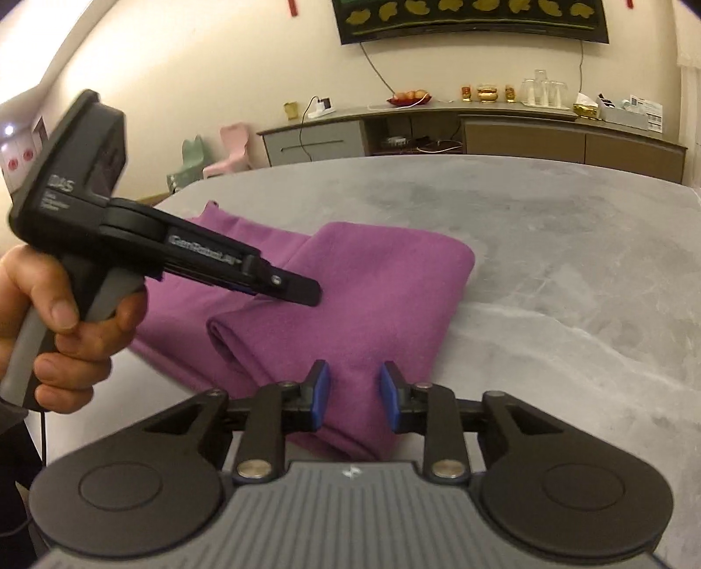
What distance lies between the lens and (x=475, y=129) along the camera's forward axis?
1258 millimetres

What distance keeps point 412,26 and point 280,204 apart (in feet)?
5.025

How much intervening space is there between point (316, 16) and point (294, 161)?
3.182ft

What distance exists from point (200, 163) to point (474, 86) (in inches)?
83.63

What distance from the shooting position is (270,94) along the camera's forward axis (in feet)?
6.218

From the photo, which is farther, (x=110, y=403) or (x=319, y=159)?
(x=319, y=159)

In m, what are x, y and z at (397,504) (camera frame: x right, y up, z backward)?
(0.008, -0.037, -0.050)

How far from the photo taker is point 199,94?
2.057 meters

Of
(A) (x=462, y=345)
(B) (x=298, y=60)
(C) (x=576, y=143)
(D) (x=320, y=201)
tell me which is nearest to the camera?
(A) (x=462, y=345)

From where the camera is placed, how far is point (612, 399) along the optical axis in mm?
141

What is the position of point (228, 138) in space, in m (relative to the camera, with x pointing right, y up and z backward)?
(-0.951, 1.238, -2.217)

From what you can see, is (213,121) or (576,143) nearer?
(576,143)

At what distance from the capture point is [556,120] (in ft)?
3.590

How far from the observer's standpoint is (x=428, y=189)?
16.75 inches

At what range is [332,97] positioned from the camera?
1.769 m

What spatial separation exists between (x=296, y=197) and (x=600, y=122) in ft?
5.068

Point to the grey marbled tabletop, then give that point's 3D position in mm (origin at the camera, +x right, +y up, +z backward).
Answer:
[570,263], at (199, 31, -248)

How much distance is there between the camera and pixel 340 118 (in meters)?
1.509
